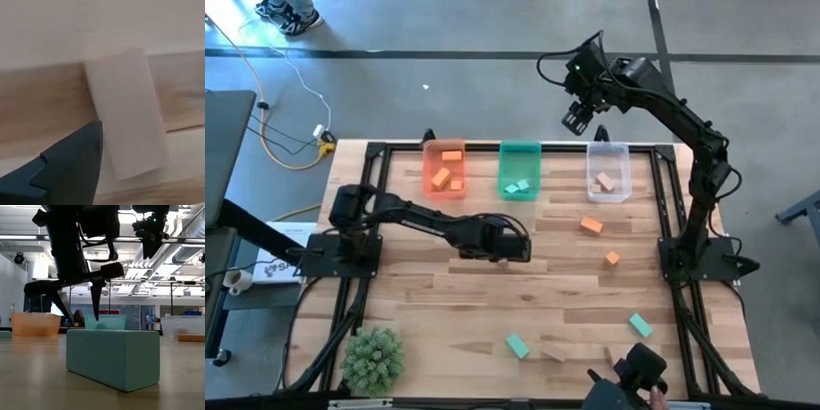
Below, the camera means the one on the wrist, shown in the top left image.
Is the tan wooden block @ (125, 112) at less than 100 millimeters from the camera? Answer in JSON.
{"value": false}
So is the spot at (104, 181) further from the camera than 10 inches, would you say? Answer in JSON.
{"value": false}
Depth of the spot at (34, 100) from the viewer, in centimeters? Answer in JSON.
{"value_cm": 14}
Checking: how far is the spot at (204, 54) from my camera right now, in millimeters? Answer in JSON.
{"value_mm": 143}
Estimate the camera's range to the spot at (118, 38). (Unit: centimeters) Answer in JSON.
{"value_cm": 14}
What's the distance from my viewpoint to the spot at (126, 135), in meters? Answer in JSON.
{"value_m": 0.14}
